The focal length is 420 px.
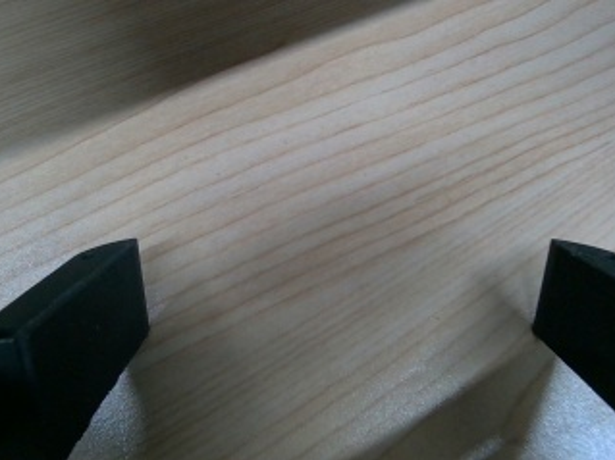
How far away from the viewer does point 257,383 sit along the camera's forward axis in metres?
0.113

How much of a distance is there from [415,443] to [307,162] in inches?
3.47

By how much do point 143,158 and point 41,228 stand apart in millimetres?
37

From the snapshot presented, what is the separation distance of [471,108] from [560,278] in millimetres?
78

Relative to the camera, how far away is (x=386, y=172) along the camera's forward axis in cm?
13.9

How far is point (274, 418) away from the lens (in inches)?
4.34

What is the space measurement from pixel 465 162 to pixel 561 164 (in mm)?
33

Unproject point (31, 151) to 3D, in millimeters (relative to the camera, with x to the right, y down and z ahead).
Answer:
(-90, -26, 133)

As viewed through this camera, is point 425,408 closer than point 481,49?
Yes

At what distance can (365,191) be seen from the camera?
0.445ft

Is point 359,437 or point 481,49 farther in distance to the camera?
point 481,49

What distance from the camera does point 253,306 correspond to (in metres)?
0.121

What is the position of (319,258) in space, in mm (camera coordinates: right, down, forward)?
(3, 9, 127)

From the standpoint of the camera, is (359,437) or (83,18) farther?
(83,18)

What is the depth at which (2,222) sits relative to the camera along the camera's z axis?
12.4cm

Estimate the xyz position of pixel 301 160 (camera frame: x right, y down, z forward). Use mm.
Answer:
(-2, -23, 138)

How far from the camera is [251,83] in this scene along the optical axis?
148 mm

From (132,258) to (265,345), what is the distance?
4.8cm

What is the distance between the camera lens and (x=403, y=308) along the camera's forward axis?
12.3 centimetres

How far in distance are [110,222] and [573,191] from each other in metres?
0.148

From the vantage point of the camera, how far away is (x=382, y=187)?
13.6cm
